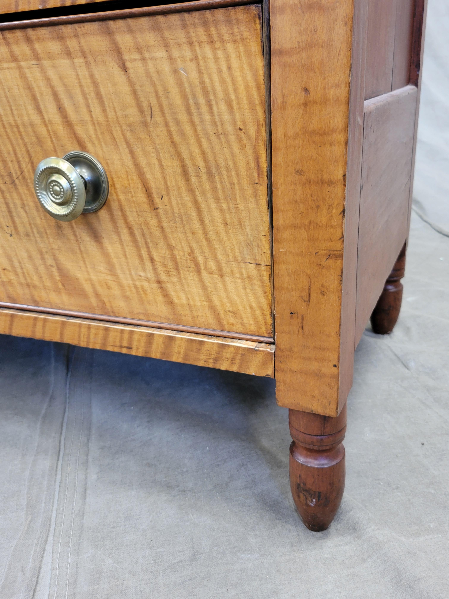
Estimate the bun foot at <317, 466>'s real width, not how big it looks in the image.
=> 5.1 cm
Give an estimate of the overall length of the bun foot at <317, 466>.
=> 11.0 cm
